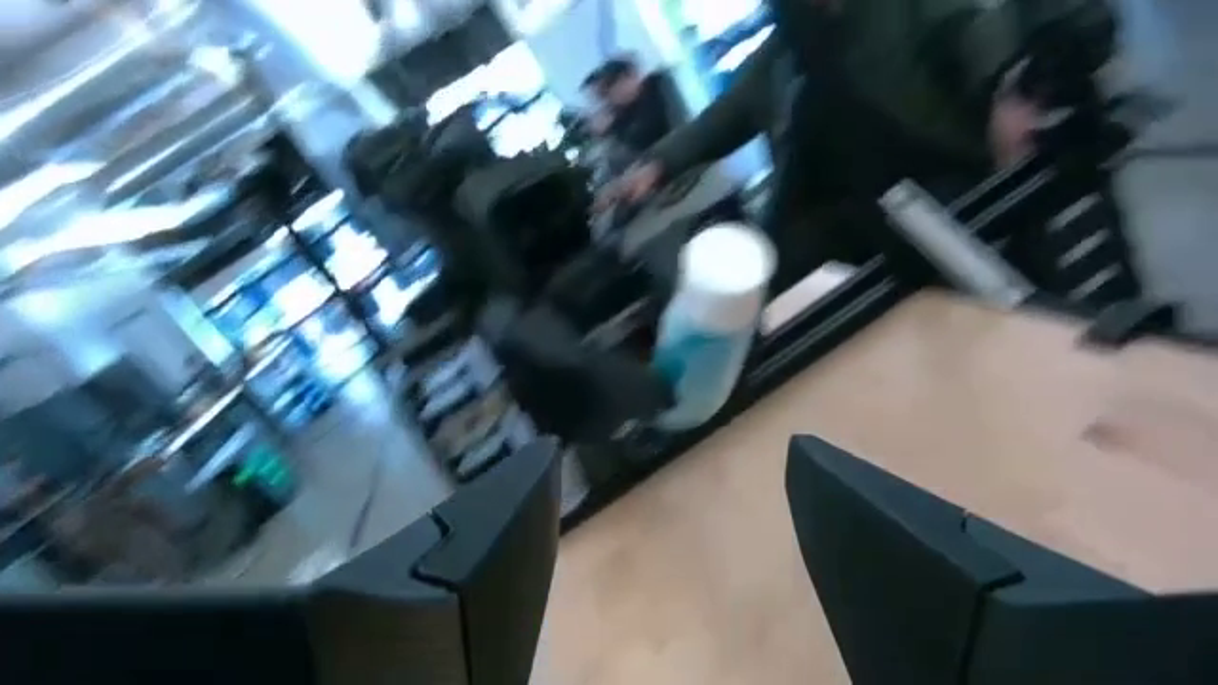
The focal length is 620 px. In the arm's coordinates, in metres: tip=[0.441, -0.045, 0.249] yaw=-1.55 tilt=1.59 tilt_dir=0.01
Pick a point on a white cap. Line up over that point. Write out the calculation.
White cap: at (729, 250)
Going straight down, the gripper lands: below the picture
Gap right in the picture ≈ 0.031 m
Gap up in the picture ≈ 0.063 m
Picture right, in the arm's axes = (cos(yaw), sin(yaw)) = (cos(-1.55), sin(-1.55)) = (0.021, -1.000)
Picture up, in the arm's axes = (-sin(yaw), cos(yaw)) = (1.000, 0.021)
Move = gap right * picture right + gap up * picture up = 0.031 * (0.021, -1.000) + 0.063 * (1.000, 0.021) = (0.064, -0.030) m
Target = tip + move = (0.441, -0.045) + (0.064, -0.030) = (0.505, -0.075) m
Length of the move = sqrt(0.064^2 + (-0.030)^2) = 0.071 m
Lined up to begin with (within 0.02 m)? 0.071 >= 0.02, so no
